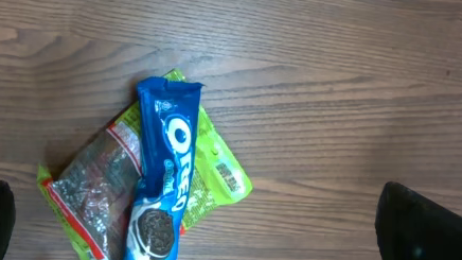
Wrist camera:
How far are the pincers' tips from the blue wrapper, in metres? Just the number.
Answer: 0.194
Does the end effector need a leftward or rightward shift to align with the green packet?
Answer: left
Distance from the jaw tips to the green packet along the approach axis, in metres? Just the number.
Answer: 0.149
